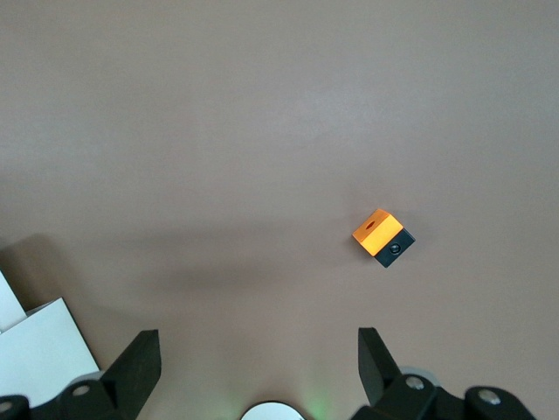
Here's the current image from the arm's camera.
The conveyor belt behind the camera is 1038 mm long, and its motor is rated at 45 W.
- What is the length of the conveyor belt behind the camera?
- 1038 mm
- what is distance of point (312, 327) to the camera
- The camera is separated from point (312, 327) by 26.6 inches.
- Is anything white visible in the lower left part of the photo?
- Yes, there is.
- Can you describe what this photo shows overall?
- A small orange and black block-like object rests on a plain greyish-beige surface. Dark gripper parts reach in from the bottom edge, and pale flat-sided shapes sit in the lower left corner.
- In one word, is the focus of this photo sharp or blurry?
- Sharp
- What's the distance from my viewpoint to point (452, 144)?
- Relative to the camera, point (452, 144) sits at a depth of 24.4 inches.
- Of point (363, 353) and the point at (381, 236), which one is farther from the camera?
- Comparing point (363, 353) and the point at (381, 236), the more distant object is the point at (381, 236).
- Distance of point (203, 275) from the lens?
- Point (203, 275) sits 26.0 inches from the camera.
